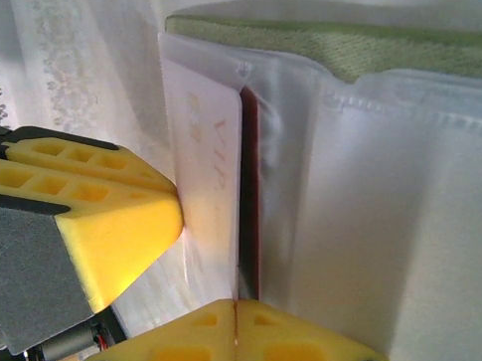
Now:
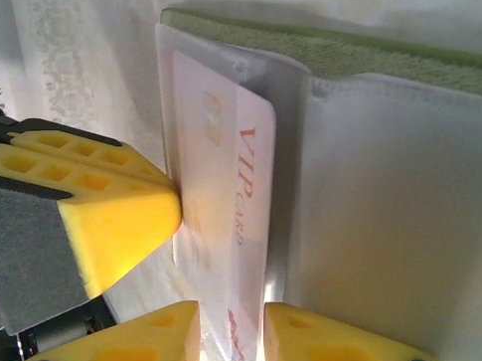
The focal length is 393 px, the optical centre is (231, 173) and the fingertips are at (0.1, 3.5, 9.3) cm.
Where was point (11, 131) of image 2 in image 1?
[5, 141]
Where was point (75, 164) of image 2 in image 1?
[71, 175]
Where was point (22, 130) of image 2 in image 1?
[16, 139]
